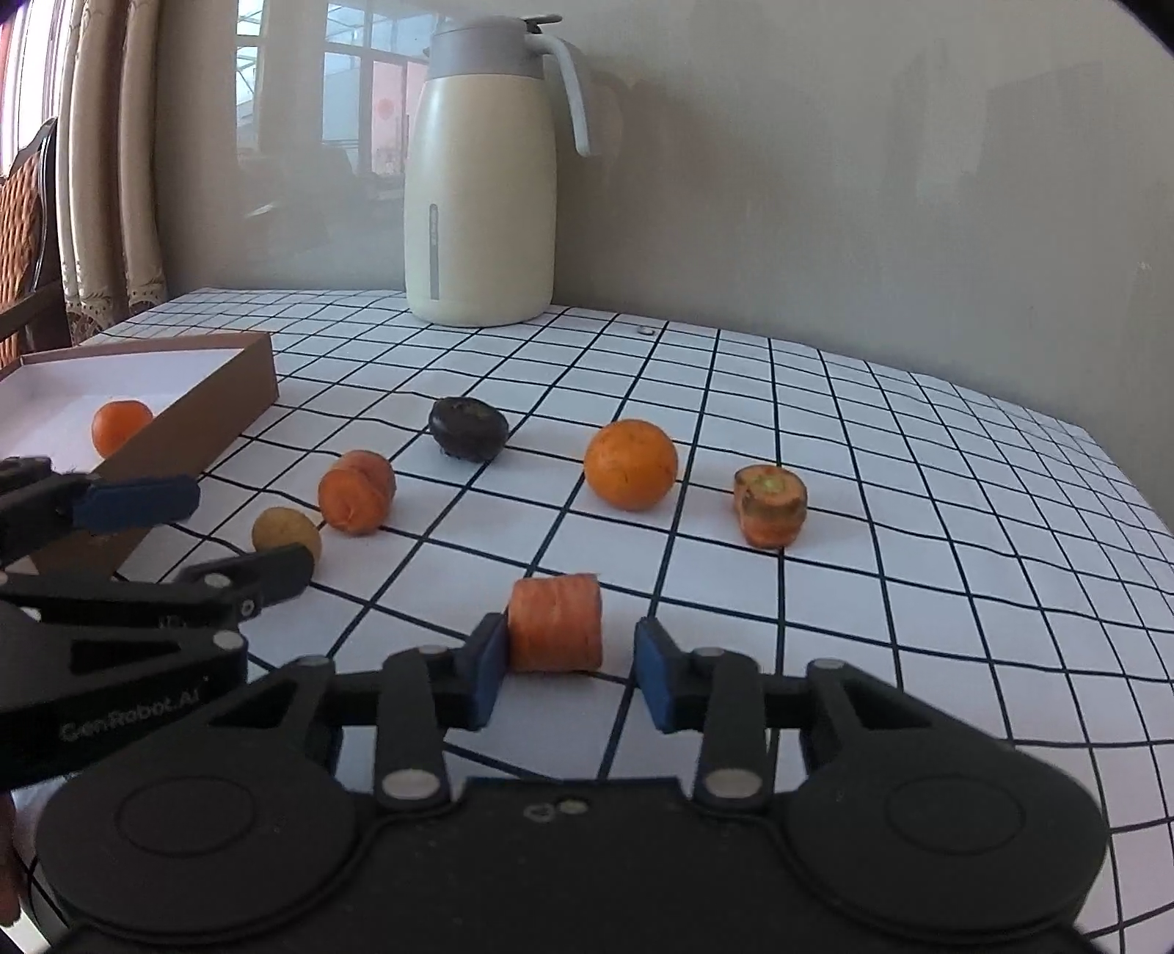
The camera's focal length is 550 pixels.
hey which is further back, the cardboard box or the cream thermos jug
Return JSON. -> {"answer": "cream thermos jug"}
hey which is further back, the carrot chunk or the dark round fruit
Return JSON. -> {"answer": "dark round fruit"}
How wide should I open the fingers to get around the dark round fruit in inches? Return JSON. -> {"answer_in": 1.6}
From the camera, how far is the orange in inches? Return JSON. -> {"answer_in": 8.7}
